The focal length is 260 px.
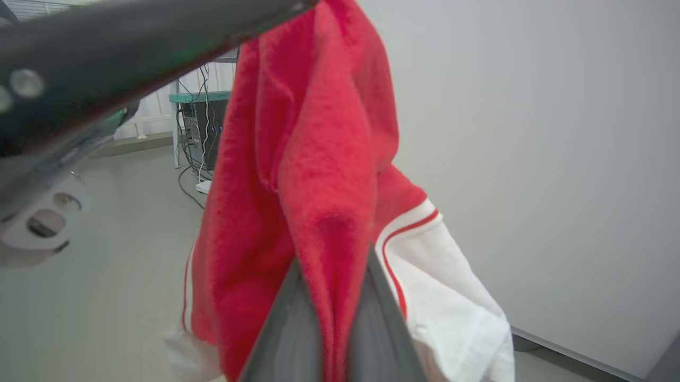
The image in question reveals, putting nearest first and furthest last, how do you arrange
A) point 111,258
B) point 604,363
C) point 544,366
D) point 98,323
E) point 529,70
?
point 529,70
point 604,363
point 544,366
point 98,323
point 111,258

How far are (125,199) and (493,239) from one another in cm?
170.2

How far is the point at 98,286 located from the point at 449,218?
109.8 cm

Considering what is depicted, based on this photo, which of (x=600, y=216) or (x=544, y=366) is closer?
(x=600, y=216)

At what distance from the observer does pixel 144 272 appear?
87.5cm

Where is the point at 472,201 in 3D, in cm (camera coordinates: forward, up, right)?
(58.9, -2.7, 30.7)

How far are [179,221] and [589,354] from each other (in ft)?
4.74

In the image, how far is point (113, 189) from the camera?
4.894ft

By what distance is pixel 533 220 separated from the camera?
0.53 m

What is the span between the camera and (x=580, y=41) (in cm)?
40.8

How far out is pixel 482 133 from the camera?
0.54 m

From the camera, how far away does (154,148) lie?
2.23 metres

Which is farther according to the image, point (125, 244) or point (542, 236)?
point (125, 244)

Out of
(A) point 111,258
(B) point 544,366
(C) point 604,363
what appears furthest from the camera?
(A) point 111,258

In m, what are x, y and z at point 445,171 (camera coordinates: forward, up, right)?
(0.604, 0.043, 0.251)

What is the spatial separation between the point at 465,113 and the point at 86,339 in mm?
1082

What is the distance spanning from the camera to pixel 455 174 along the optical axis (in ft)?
1.95

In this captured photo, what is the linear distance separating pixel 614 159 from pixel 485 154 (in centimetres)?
20.7

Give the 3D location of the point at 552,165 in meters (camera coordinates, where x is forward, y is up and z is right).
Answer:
(0.484, 0.046, 0.410)

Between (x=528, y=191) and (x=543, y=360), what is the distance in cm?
46.1

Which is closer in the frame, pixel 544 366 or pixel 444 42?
pixel 444 42

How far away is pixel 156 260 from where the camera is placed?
36.82 inches

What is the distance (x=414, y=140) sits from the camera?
625 millimetres
